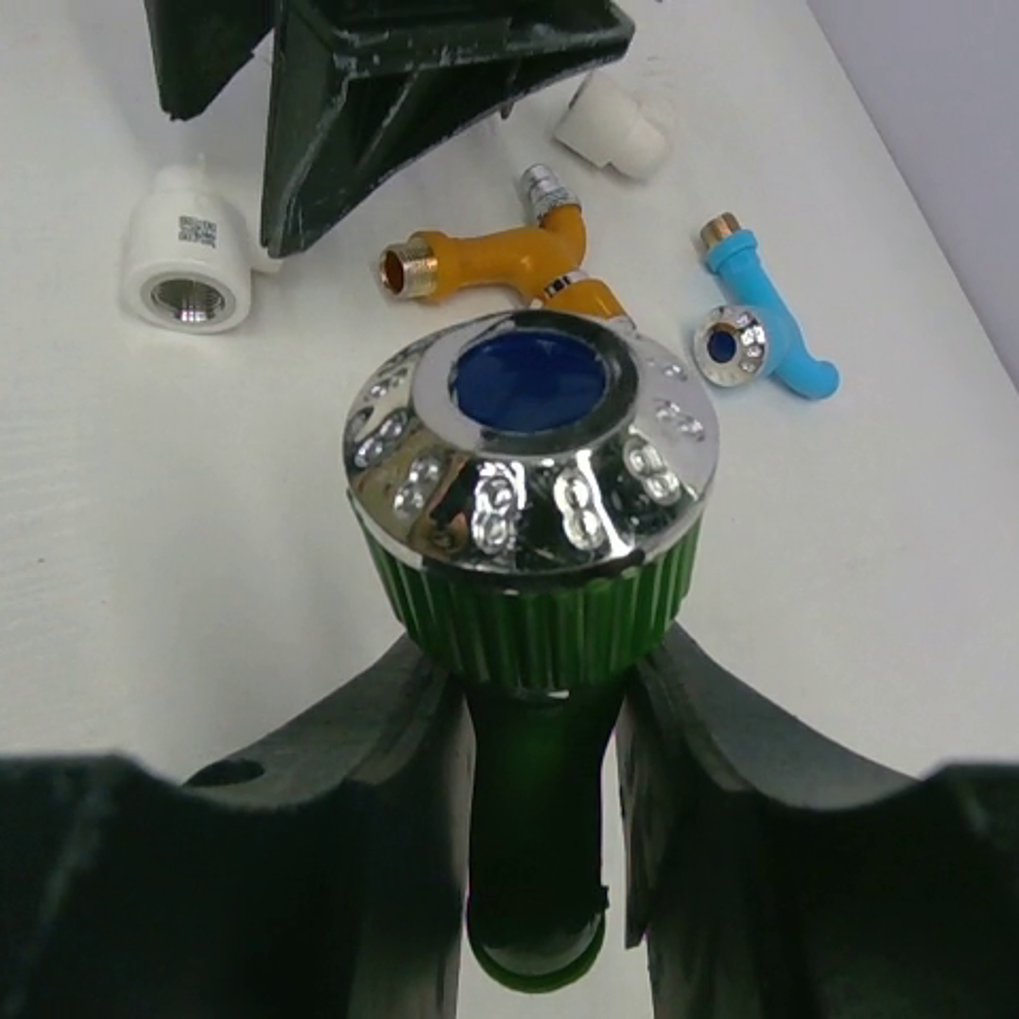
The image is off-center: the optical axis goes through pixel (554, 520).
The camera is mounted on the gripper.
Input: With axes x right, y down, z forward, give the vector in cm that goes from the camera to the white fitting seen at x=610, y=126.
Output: 2.7, -19.0, 39.8
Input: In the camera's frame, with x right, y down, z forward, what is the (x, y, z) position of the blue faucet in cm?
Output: 8.9, -8.2, 38.1
